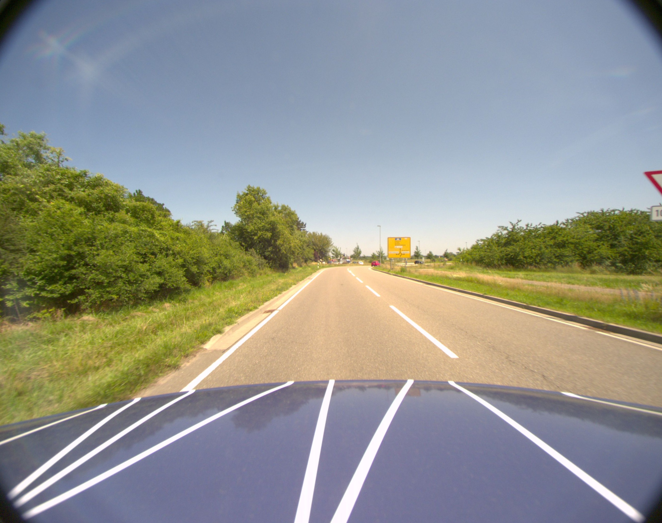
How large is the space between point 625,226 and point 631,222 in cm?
95

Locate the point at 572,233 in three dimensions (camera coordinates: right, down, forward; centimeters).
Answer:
(3473, -440, 3359)

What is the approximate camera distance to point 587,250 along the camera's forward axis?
29.1 m

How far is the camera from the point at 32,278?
5424 millimetres

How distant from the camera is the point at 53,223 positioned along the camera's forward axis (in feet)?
20.7

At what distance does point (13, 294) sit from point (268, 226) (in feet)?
73.1

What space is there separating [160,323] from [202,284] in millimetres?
6617

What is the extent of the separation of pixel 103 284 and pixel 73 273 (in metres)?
1.08

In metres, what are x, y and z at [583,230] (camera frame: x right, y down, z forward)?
(32.98, -4.36, 30.46)

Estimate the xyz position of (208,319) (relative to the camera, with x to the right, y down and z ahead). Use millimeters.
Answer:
(-3462, 1545, 6475)

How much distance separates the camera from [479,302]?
936cm

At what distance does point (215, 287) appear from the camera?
40.7 ft

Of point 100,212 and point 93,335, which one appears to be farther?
point 100,212

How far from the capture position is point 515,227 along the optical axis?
34041mm

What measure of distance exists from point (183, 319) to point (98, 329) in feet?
5.96

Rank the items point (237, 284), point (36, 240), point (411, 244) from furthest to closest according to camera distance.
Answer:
point (411, 244), point (237, 284), point (36, 240)

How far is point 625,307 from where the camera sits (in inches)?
252

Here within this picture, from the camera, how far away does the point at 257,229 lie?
2592 cm

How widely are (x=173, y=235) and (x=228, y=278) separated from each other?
5.49m

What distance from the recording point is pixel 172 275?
8.41 m

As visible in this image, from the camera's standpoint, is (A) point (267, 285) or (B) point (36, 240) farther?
(A) point (267, 285)

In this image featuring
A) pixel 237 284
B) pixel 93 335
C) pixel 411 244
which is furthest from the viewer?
pixel 411 244

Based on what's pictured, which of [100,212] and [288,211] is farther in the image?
[288,211]
